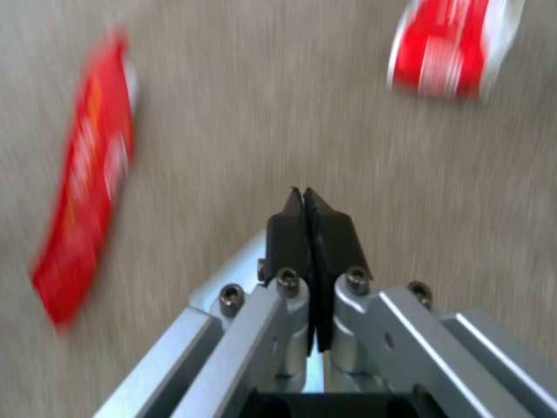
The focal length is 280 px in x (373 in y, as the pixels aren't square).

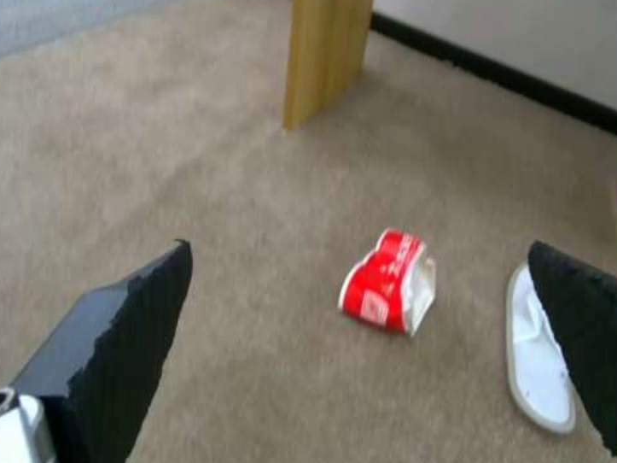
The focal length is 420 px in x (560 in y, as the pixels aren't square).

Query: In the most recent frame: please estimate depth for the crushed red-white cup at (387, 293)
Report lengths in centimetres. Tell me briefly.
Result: Estimated at 54.0 cm.
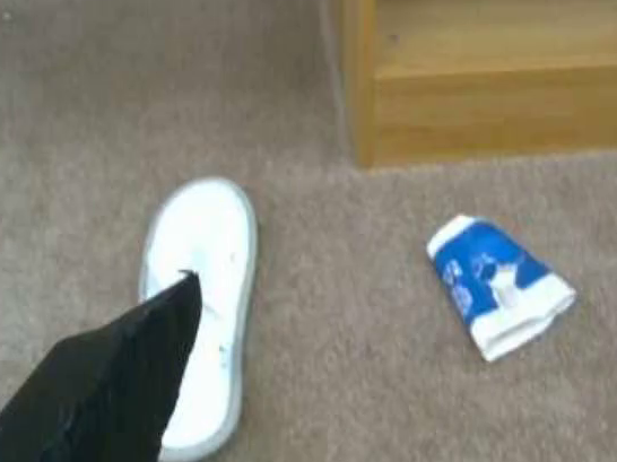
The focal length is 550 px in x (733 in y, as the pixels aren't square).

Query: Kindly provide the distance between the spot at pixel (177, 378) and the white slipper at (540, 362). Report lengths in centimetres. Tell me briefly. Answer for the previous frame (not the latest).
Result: It comes to 45.1 cm.
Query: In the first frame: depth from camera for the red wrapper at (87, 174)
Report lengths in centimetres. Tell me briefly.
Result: 24.9 cm from the camera.
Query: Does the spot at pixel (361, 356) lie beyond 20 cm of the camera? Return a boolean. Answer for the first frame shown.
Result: false
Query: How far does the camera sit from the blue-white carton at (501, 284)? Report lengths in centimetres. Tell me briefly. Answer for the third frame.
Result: I'd estimate 47.6 cm.
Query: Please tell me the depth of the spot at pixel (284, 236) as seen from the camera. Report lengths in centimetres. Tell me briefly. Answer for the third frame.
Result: The spot at pixel (284, 236) sits about 57.0 cm away.
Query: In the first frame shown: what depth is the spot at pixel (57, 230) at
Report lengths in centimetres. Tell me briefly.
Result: It's roughly 23.6 cm from the lens.
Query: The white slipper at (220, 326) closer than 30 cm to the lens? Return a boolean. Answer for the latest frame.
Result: false
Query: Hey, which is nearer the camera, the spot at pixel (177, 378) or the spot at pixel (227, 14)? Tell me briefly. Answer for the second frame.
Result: The spot at pixel (177, 378) is closer.
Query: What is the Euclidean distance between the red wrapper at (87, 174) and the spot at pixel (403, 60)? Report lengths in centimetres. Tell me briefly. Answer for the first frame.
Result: Just about 30.2 cm.
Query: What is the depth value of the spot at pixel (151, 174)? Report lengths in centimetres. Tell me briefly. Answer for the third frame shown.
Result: Close to 64.8 cm.
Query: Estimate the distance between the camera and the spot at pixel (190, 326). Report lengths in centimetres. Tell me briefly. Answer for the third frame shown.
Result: I'd say 12.3 cm.
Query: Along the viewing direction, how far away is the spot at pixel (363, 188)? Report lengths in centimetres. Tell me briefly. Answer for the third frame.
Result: Roughly 60.9 cm from the viewpoint.
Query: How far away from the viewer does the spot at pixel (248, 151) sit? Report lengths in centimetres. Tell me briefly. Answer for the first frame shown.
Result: The depth is 26.1 cm.
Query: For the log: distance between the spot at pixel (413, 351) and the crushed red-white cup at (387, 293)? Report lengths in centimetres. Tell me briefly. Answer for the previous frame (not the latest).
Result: Looks like 6.6 cm.
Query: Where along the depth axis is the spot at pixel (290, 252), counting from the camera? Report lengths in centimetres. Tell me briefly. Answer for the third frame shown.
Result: 55.6 cm, roughly.
